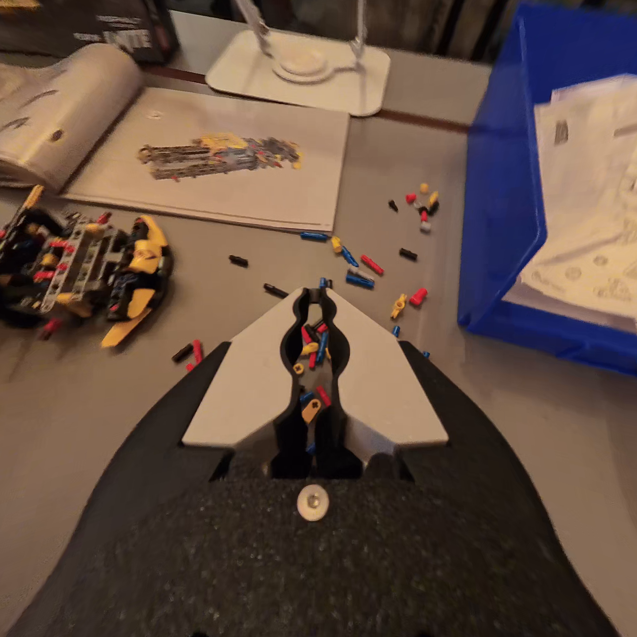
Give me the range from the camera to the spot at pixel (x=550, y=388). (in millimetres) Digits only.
198
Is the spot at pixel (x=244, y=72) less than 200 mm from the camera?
No
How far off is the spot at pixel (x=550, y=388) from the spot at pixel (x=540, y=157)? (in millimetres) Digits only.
159
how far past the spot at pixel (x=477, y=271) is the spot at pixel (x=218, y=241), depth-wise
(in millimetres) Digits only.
49
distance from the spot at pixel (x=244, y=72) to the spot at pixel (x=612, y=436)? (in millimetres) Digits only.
533
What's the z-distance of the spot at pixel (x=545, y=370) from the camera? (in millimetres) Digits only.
204
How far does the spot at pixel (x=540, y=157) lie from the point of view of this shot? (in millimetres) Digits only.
168
